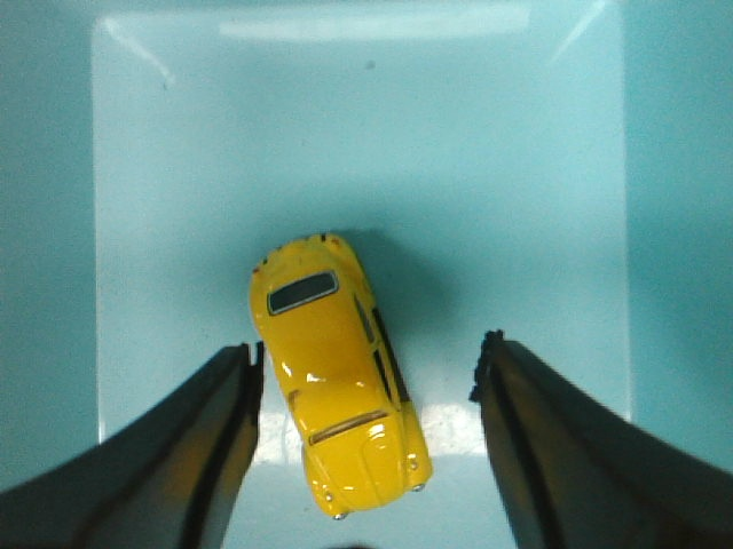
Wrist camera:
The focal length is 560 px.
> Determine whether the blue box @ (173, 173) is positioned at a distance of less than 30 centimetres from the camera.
Yes
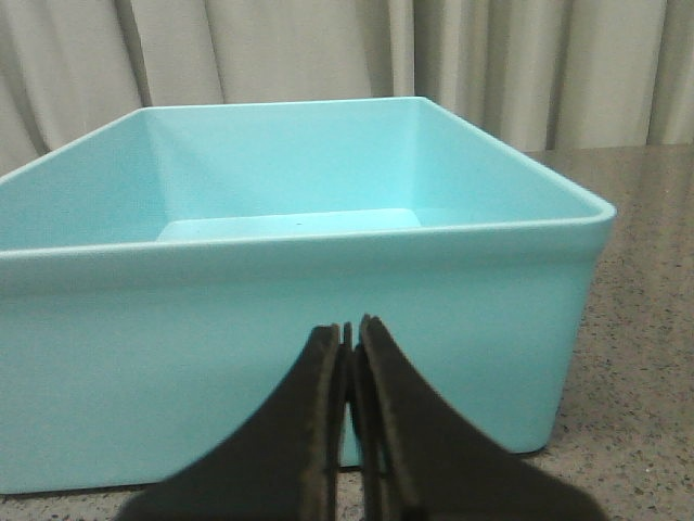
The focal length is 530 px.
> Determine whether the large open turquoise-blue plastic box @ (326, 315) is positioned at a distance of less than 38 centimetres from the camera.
Yes
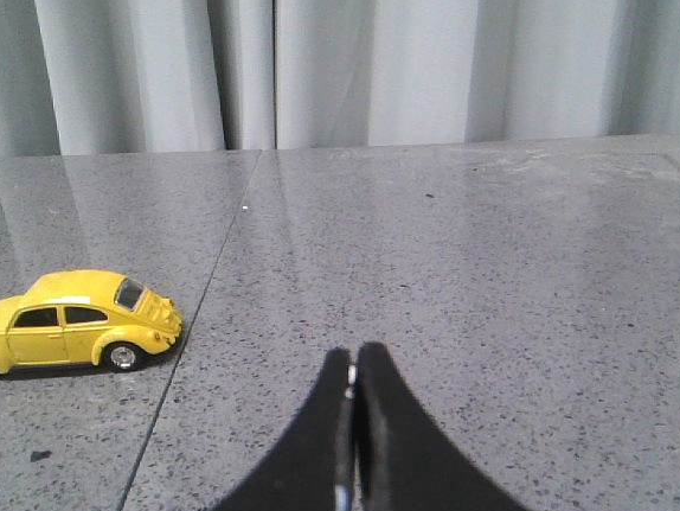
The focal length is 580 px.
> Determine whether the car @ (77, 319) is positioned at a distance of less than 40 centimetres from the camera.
Yes
